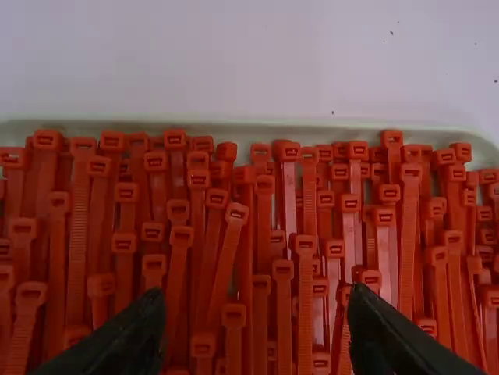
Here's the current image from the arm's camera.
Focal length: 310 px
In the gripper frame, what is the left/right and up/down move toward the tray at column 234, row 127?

Left 0.4 inches, up 1.5 inches.

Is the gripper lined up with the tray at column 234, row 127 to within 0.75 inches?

No.

